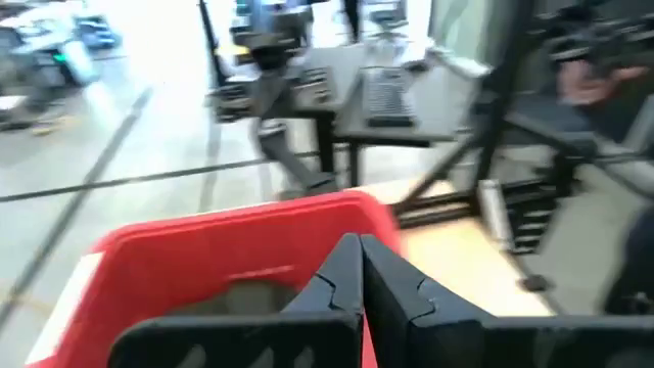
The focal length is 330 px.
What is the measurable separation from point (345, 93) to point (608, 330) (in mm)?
1255

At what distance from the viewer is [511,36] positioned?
0.58m

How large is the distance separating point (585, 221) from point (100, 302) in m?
2.24

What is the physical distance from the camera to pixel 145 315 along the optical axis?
0.55 m

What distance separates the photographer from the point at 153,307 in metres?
0.57

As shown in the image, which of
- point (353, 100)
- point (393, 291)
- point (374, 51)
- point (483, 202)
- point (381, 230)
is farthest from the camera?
point (374, 51)

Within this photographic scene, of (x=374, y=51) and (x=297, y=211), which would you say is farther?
(x=374, y=51)

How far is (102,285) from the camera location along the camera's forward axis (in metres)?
0.47

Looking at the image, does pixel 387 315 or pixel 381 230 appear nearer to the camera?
pixel 387 315

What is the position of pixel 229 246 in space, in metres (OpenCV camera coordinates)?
(-0.174, 0.103, 0.573)

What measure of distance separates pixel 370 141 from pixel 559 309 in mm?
623

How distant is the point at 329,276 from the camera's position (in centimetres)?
7.4

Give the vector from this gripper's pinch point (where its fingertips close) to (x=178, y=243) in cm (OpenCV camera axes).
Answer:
(-26.2, 7.5, 43.9)

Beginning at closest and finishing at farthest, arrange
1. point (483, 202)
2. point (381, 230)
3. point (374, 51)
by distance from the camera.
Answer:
1. point (381, 230)
2. point (483, 202)
3. point (374, 51)

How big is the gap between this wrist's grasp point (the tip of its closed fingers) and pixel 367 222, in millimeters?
434

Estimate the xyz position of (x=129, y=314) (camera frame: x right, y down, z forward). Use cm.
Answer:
(-31.1, 19.6, 50.7)

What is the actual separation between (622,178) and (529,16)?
2215 millimetres

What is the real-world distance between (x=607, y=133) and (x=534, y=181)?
2036mm

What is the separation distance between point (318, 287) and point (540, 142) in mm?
878

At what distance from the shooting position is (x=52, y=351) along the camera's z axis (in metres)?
0.37

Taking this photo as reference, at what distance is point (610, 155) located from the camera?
88.50 inches

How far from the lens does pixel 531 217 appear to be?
0.81m

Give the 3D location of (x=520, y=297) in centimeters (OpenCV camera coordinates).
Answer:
(35.4, 20.5, 60.8)

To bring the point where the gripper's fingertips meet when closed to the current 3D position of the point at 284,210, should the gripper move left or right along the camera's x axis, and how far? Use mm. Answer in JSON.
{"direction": "left", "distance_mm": 86}

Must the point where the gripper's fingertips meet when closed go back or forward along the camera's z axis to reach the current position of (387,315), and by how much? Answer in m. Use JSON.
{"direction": "back", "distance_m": 0.034}

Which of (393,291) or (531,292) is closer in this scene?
(393,291)

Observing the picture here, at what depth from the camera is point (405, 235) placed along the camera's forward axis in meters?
0.75
